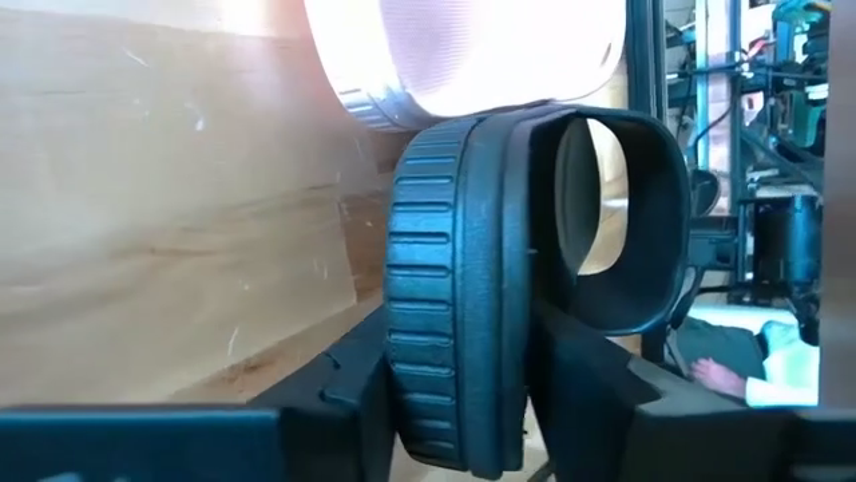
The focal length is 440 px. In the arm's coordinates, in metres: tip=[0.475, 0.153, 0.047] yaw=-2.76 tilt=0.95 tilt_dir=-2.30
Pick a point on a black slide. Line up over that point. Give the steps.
Black slide: pixel (455, 295)
Going straight down, the gripper lands at: (323, 303)
Offset right in the image ≈ -0.027 m (as if seen from straight overhead; perspective puts the point's pixel right of the landing spot)
Offset up in the image ≈ 0.010 m
Image right, in the arm's axes = (cos(yaw), sin(yaw)) = (cos(-2.76), sin(-2.76)) = (-0.928, -0.372)
Image up, in the arm's axes = (-sin(yaw), cos(yaw)) = (0.372, -0.928)
Move = offset right · image right + offset up · image up = -0.027 · (-0.928, -0.372) + 0.010 · (0.372, -0.928) = (0.029, 0.001) m
Goal = tip + move = (0.475, 0.153) + (0.029, 0.001) = (0.504, 0.154) m
Length of the move = √(0.029² + 0.001²) = 0.029 m
Already lined up (within 0.02 m)? 0.029 ≥ 0.02, so no
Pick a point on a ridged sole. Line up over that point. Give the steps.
Ridged sole: pixel (408, 403)
Going straight down, the gripper lands at: (323, 303)
Offset right in the image ≈ -0.030 m (as if seen from straight overhead; perspective puts the point's pixel right of the landing spot)
Offset up in the image ≈ -0.011 m
Image right, in the arm's axes = (cos(yaw), sin(yaw)) = (cos(-2.76), sin(-2.76)) = (-0.928, -0.372)
Image up, in the arm's axes = (-sin(yaw), cos(yaw)) = (0.372, -0.928)
Move = offset right · image right + offset up · image up = -0.030 · (-0.928, -0.372) + (-0.011) · (0.372, -0.928) = (0.024, 0.021) m
Goal = tip + move = (0.475, 0.153) + (0.024, 0.021) = (0.499, 0.174) m
Length of the move = √(0.024² + 0.021²) = 0.032 m
Already lined up (within 0.02 m)? 0.032 ≥ 0.02, so no
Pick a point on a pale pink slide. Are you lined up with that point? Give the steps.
Pale pink slide: pixel (468, 55)
Going straight down, the gripper lands at: (323, 303)
Offset right in the image ≈ 0.047 m
Offset up in the image ≈ 0.094 m
Image right, in the arm's axes = (cos(yaw), sin(yaw)) = (cos(-2.76), sin(-2.76)) = (-0.928, -0.372)
Image up, in the arm's axes = (-sin(yaw), cos(yaw)) = (0.372, -0.928)
Move = offset right · image right + offset up · image up = 0.047 · (-0.928, -0.372) + 0.094 · (0.372, -0.928) = (-0.009, -0.105) m
Goal = tip + move = (0.475, 0.153) + (-0.009, -0.105) = (0.466, 0.048) m
Length of the move = √((-0.009)² + (-0.105)²) = 0.105 m
Lined up (within 0.02 m)? 0.105 ≥ 0.02, so no
